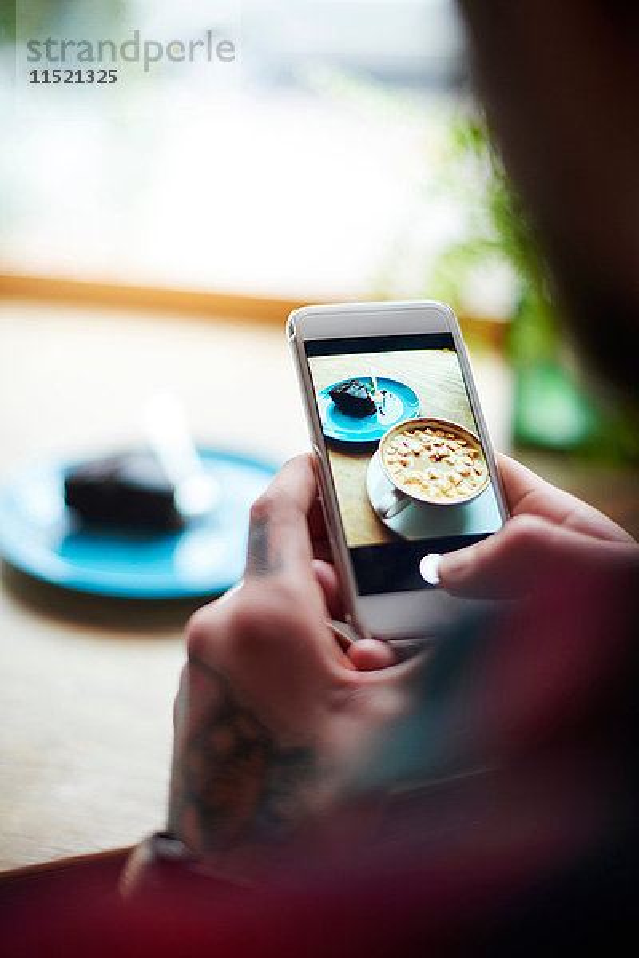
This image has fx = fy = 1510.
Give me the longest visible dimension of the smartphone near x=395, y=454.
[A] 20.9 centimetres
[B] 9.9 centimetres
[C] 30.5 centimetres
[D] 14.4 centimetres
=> [D] 14.4 centimetres
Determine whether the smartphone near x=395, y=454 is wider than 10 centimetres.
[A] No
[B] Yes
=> [A] No
